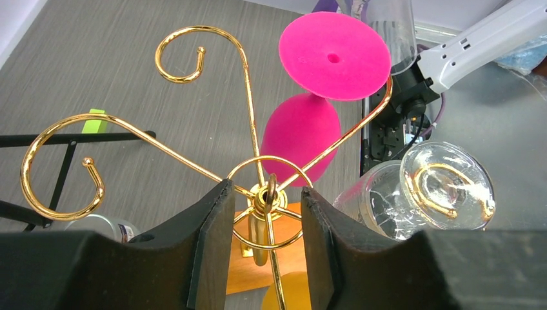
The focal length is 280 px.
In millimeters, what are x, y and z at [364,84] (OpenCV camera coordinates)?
(58, -46, 178)

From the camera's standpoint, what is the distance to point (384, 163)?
0.191 metres

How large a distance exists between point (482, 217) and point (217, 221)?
0.485 feet

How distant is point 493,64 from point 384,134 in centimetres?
40.7

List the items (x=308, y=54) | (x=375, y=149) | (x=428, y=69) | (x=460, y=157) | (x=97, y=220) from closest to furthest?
1. (x=460, y=157)
2. (x=308, y=54)
3. (x=97, y=220)
4. (x=428, y=69)
5. (x=375, y=149)

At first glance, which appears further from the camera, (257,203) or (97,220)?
(97,220)

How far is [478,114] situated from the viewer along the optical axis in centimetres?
63.2

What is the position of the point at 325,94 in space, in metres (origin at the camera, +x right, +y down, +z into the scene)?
(0.032, -0.037, 0.170)

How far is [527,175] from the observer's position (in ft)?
1.923

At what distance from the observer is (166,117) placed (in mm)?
527

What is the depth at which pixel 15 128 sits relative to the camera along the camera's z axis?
18.95 inches

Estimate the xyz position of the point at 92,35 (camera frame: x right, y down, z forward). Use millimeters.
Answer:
(-377, -249, 574)

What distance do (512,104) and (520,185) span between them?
0.209m

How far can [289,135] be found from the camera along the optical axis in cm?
26.2

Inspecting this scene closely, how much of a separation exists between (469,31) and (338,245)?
0.477 m

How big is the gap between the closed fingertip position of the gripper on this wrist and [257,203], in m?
0.019

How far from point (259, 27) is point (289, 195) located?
0.400m

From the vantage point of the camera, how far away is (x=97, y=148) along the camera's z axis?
19.17 inches

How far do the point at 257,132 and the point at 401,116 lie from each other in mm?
275

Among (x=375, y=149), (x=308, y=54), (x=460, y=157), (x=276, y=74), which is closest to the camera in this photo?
(x=460, y=157)

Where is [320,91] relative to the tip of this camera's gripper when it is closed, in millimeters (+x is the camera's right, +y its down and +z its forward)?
(32, -58, 22)

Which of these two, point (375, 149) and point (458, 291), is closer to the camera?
point (458, 291)

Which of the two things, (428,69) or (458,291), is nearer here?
(458,291)

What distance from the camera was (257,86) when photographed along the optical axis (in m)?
0.582

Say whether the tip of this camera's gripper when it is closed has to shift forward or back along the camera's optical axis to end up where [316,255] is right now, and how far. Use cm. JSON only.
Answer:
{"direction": "back", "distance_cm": 6.0}

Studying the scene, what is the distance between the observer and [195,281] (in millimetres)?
68

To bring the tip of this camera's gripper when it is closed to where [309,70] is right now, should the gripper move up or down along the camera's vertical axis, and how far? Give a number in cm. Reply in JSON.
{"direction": "up", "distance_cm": 7.3}
